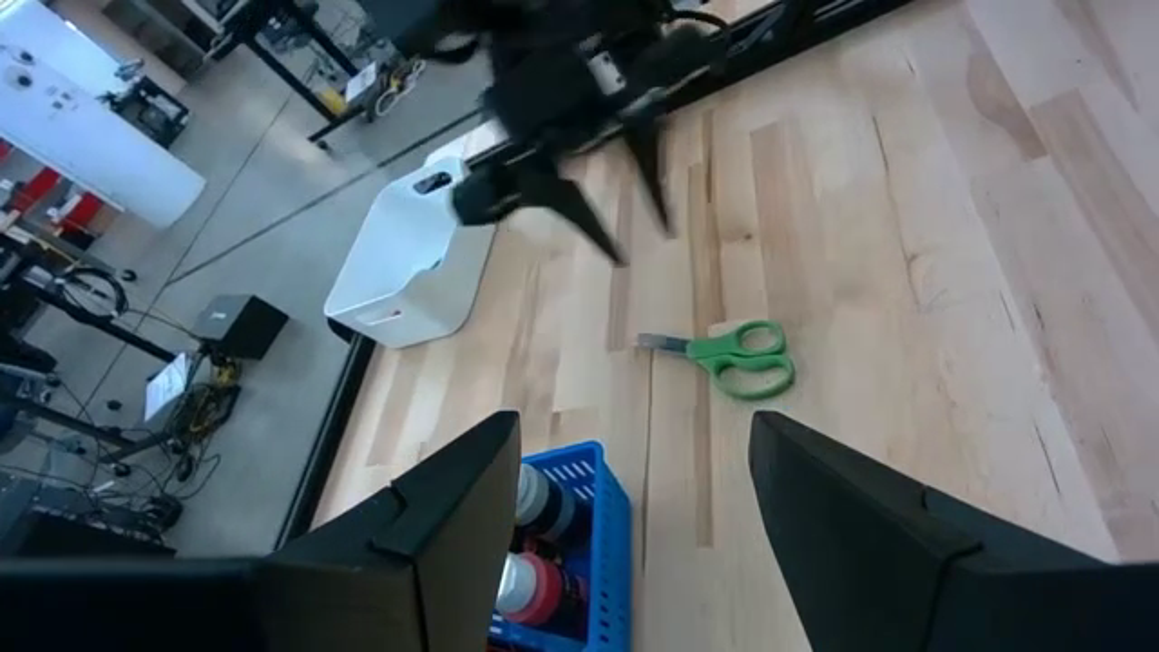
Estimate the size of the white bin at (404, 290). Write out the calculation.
Real size: about 21.7 cm
Edge pixels: (380, 343), (465, 166)
Apparent size = sqrt((465 - 380)^2 + (343 - 166)^2) = 196 px
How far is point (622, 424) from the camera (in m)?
0.418
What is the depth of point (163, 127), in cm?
545.5
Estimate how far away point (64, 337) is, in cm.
423.5
